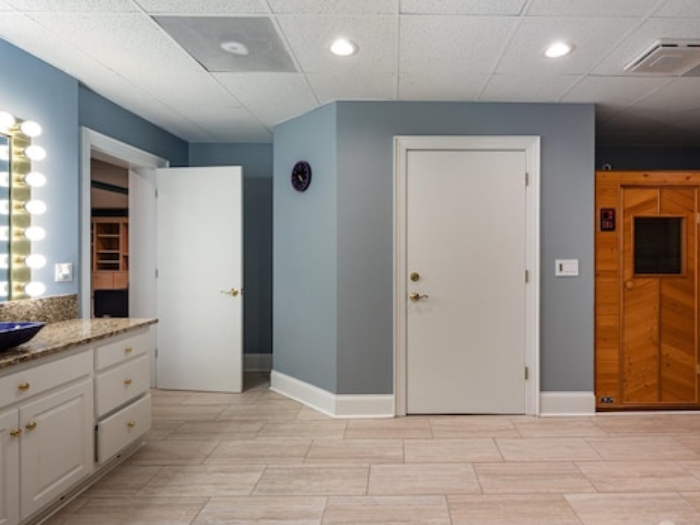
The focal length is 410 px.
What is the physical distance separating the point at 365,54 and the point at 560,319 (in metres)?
2.39

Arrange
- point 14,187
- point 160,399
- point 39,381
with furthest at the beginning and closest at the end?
point 160,399
point 14,187
point 39,381

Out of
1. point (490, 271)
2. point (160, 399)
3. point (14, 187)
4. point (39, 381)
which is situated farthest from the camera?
point (160, 399)

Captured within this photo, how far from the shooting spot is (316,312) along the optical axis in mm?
3450

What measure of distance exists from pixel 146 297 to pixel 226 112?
1.93 m

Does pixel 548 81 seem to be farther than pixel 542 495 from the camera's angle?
Yes

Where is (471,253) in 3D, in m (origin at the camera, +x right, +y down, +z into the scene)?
(0.97, -0.07, 3.14)

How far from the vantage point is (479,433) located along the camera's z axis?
2.83 meters

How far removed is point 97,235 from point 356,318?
288cm

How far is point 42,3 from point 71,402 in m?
1.93

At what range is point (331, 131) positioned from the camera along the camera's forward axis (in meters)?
3.28

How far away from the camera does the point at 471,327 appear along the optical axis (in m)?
3.15

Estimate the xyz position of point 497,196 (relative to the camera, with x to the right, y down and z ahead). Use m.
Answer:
(1.17, -0.52, 3.11)

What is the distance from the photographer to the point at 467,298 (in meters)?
3.15

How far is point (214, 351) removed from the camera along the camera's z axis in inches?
159

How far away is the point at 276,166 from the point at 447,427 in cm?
268

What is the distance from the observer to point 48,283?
2831 mm

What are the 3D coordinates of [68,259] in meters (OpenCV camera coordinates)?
(-1.83, -0.02, 2.95)

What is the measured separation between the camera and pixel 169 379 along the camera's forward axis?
4.15 meters

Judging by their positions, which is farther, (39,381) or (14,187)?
(14,187)

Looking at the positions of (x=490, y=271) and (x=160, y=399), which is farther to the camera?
(x=160, y=399)

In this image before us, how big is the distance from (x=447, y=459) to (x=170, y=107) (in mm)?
3386

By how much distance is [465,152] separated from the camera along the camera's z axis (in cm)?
314
